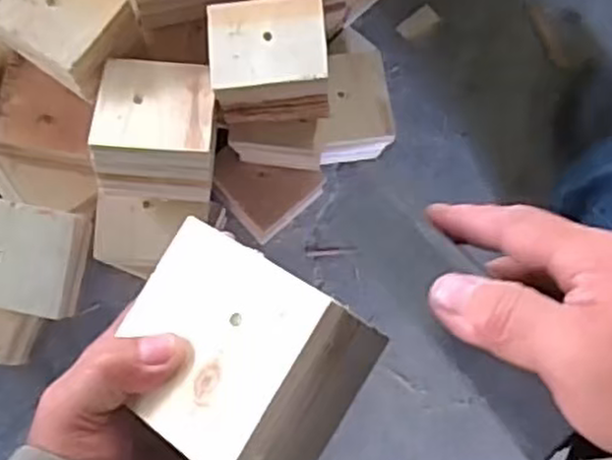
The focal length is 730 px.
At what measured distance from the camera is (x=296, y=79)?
0.571m

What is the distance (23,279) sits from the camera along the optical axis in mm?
630

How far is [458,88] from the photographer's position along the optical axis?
2.709 ft

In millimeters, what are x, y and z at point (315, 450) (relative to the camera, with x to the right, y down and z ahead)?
(5, 111, 366)

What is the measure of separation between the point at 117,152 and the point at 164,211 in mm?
86

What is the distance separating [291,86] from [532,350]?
1.218 ft

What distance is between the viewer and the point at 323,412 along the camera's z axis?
1.165ft

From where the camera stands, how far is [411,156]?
81.9 cm

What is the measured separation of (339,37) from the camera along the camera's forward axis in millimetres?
828

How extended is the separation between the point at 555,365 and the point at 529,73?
65.2cm

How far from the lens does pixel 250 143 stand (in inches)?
26.40

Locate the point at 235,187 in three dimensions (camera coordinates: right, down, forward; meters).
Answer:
(-0.070, -0.042, 0.736)

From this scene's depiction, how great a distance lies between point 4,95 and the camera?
65.9 cm

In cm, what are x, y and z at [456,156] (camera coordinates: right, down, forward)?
(16.7, -8.2, 81.1)

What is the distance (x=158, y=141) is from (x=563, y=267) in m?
0.368

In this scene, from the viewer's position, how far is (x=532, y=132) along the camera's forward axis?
2.801 feet
